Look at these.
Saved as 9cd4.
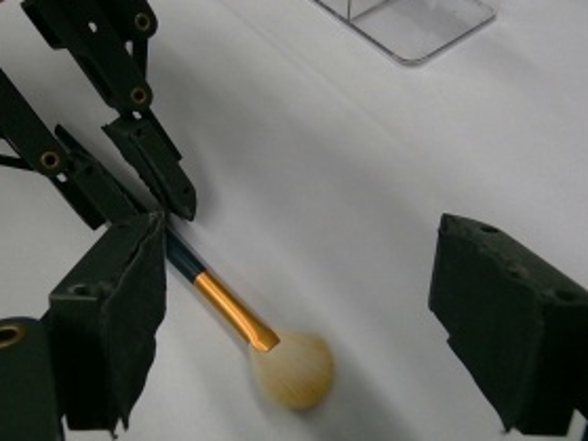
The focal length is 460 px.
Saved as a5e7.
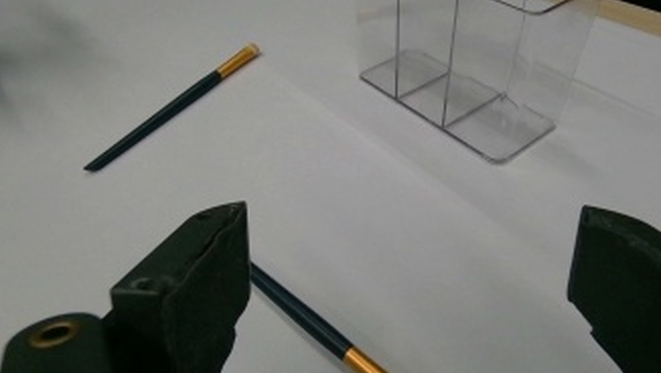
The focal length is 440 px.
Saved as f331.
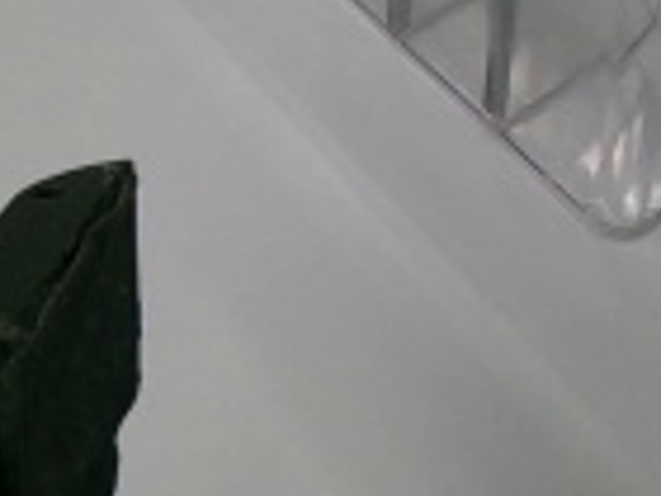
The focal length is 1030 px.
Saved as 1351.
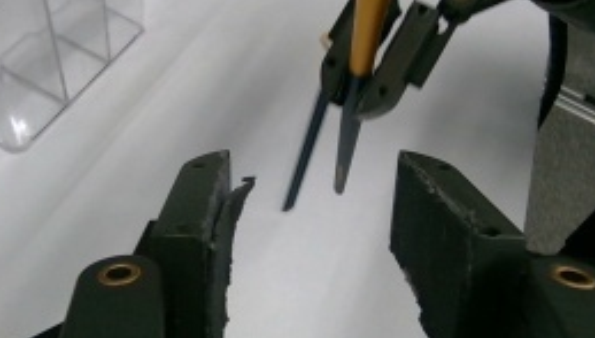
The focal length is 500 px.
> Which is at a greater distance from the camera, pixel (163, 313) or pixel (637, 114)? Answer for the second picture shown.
Pixel (637, 114).
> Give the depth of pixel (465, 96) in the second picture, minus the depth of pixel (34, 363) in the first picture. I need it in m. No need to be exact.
0.18 m.
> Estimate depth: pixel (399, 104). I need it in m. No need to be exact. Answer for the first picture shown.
Roughly 0.20 m.
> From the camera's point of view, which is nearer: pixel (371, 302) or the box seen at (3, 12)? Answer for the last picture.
The box seen at (3, 12).
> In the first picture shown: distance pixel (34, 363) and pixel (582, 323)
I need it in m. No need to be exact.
Roughly 0.08 m.
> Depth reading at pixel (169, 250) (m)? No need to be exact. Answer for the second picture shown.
Roughly 0.08 m.
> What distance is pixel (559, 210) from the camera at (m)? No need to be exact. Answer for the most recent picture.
Roughly 1.18 m.
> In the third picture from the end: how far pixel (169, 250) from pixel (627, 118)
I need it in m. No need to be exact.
Roughly 0.28 m.
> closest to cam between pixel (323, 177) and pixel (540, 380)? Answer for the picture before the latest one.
Pixel (540, 380).
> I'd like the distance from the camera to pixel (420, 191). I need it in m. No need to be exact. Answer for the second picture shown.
Roughly 0.23 m.
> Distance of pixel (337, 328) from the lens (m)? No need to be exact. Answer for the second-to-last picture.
Roughly 0.23 m.
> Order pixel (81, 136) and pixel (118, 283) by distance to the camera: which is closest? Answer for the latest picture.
Pixel (118, 283).
